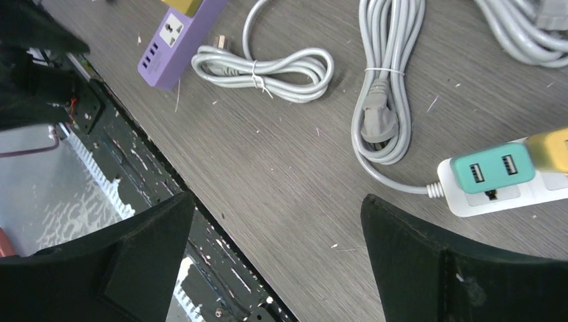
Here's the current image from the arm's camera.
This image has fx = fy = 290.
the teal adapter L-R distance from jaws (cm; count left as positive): -14.1
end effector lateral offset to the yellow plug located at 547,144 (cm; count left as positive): -16.5
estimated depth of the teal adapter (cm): 18.3
